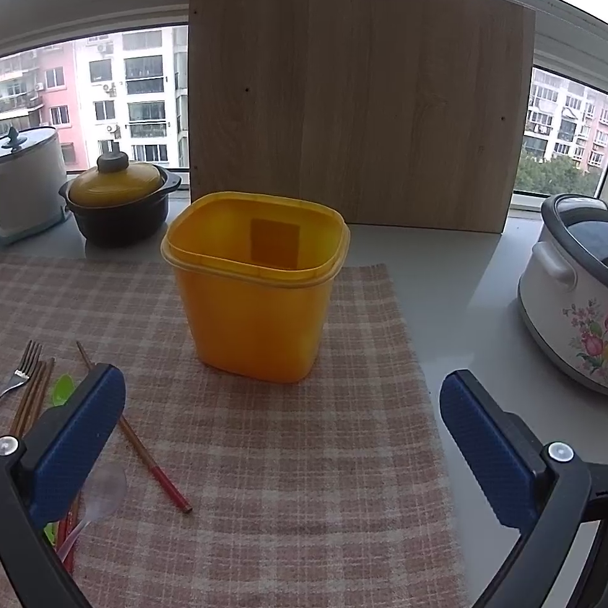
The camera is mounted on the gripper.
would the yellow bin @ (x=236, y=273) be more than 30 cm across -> No
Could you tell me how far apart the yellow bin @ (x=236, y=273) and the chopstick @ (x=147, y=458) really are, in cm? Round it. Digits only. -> 18
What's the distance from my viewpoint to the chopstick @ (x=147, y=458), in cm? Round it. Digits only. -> 27
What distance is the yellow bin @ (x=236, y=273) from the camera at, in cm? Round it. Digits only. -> 27
